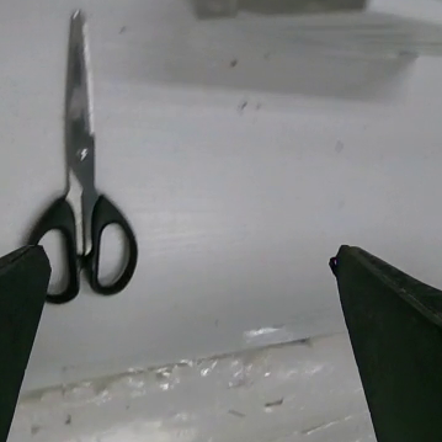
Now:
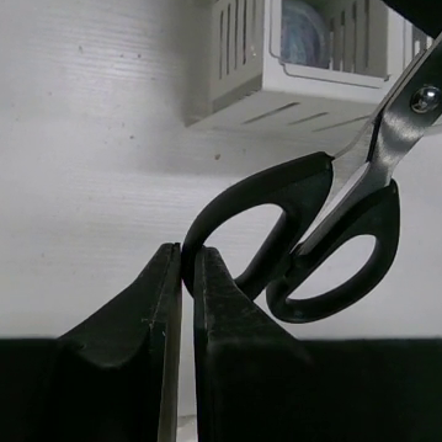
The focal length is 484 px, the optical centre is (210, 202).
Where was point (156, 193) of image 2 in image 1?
[152, 111]
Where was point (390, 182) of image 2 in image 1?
moved
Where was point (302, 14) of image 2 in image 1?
out of view
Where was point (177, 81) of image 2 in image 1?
out of view
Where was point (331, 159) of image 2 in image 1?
moved
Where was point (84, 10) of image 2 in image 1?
out of view
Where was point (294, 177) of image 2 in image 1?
moved
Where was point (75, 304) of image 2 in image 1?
hidden
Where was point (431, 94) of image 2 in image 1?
moved
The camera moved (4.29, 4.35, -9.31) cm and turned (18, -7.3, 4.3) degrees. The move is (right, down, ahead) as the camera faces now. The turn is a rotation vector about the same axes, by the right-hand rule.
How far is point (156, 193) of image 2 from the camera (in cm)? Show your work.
Same point in image 1: (152, 111)
Lens distortion: small
Corrected for the turn = (152, 111) rotated by (-18, 7.3, -4.3) degrees = (214, 267)
Parallax in y = 267 − 193 = 74 px
Pixels from centre = 267 − 202 = 65 px
Depth = (focal length × move down − pixels from centre × move ahead) ÷ parallax = (484 × 4.35 − 65 × (-9.31)) ÷ 74 = (2105.4 − (-605.15)) ÷ 74 = 2710.55 ÷ 74 = 36.6 cm
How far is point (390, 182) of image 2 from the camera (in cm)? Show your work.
Same point in image 1: it moved, so can't triangulate
Estimated depth ≈ 12.8 cm
